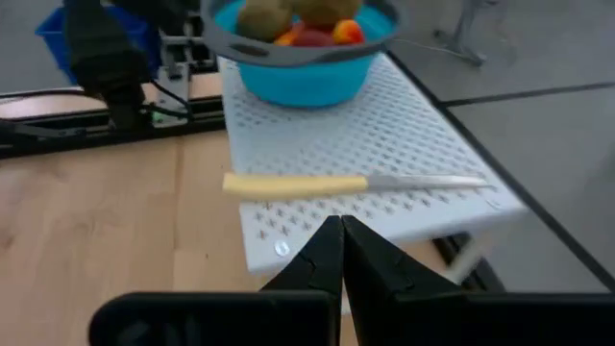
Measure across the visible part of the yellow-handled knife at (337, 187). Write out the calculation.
Real span ~ 18.4 cm
Endpoints: (222, 187), (454, 189)
Span in the image = sqrt((454 - 222)**2 + (189 - 187)**2) = 232 px
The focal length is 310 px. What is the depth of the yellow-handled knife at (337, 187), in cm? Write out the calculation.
Depth = focal length * real span / span in the image = 310 * 18.4 / 232 = 24.6 cm
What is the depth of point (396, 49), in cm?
274.3
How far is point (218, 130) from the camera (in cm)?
50.2
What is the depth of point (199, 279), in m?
0.332
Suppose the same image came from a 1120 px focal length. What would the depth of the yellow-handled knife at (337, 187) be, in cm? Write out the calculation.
Depth = focal length * real span / span in the image = 1120 * 18.4 / 232 = 88.8 cm
